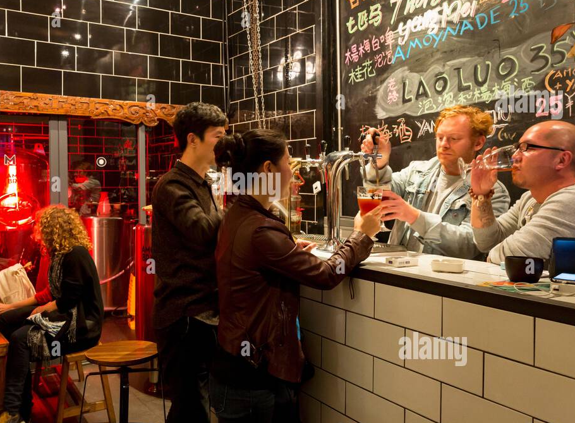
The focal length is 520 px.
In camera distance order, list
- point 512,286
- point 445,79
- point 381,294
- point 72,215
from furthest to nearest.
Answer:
point 72,215, point 445,79, point 381,294, point 512,286

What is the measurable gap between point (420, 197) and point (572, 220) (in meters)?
1.10

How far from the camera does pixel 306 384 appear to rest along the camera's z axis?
1.89m

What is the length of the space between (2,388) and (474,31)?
10.8ft

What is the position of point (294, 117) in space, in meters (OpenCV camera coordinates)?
(0.05, -0.68, 3.78)

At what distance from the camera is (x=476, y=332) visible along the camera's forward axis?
4.28 feet

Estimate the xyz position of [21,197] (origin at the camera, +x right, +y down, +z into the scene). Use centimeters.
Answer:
(-220, -11, 412)

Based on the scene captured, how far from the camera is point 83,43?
4.08 m

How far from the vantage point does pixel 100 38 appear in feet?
13.6

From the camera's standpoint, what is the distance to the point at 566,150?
72.0 inches

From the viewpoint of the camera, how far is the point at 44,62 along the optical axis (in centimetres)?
393

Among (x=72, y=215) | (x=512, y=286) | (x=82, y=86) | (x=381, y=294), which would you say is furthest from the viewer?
(x=82, y=86)

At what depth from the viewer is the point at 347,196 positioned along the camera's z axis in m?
3.43

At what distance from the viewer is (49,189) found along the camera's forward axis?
163 inches

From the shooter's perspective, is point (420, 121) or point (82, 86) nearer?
point (420, 121)

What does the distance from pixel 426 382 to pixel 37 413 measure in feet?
10.2

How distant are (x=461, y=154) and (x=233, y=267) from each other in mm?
1401

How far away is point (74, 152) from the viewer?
13.9 feet

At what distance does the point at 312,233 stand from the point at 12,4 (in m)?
2.85

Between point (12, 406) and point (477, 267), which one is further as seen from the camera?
point (12, 406)

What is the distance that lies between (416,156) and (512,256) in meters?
1.57

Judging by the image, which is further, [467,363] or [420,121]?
[420,121]

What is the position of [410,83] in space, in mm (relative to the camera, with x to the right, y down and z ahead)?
(674, -705, 2933)
